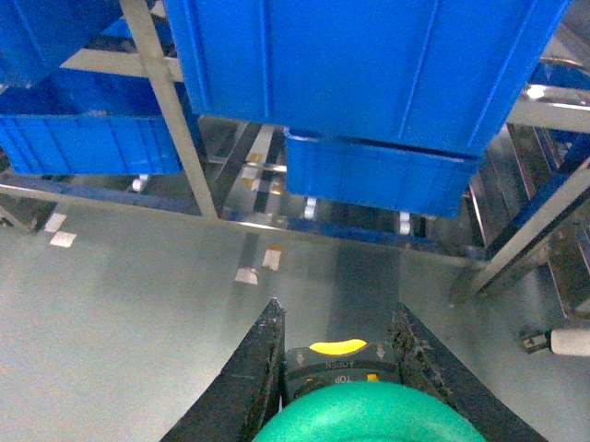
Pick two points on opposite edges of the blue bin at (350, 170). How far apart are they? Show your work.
Real size ≈ 40.1 cm
Opposite edges: (287, 161), (465, 188)
Apparent size = √((465 − 287)² + (188 − 161)²) = 180 px
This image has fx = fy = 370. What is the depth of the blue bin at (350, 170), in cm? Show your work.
Distance from the camera = focal length × real size ÷ apparent size = 370 × 40.1 ÷ 180 = 82.4 cm
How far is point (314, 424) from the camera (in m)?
0.06
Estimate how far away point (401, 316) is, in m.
0.09
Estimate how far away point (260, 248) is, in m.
1.13
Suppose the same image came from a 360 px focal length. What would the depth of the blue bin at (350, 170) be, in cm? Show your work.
Distance from the camera = focal length × real size ÷ apparent size = 360 × 40.1 ÷ 180 = 80.2 cm
